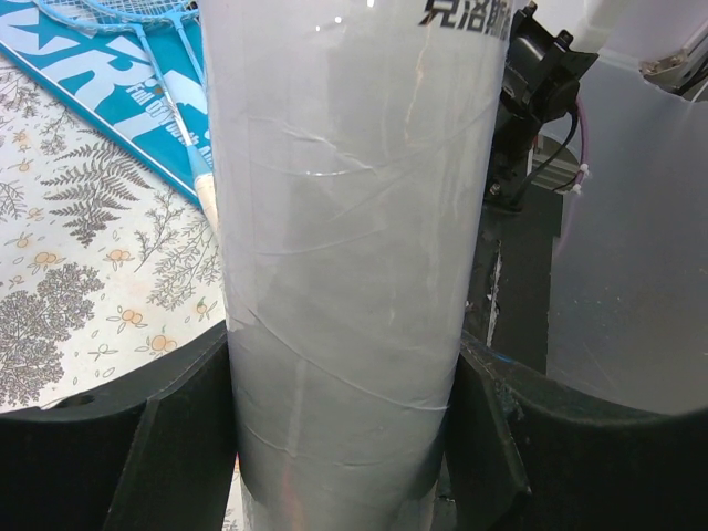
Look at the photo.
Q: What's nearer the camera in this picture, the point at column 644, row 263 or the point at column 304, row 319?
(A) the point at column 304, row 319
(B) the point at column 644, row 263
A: A
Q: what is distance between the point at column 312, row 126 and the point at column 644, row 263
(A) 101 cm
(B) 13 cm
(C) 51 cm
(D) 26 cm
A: C
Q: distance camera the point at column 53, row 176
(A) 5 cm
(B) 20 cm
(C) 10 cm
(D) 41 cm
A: D
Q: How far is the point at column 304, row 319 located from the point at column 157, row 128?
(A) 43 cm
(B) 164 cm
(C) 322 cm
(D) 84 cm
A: A
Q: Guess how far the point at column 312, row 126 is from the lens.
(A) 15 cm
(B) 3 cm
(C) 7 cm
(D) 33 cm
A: C
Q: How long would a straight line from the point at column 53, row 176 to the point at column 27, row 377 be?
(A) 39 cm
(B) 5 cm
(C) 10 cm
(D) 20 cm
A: D
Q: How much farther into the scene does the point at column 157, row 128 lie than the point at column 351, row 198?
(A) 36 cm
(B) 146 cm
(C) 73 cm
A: A
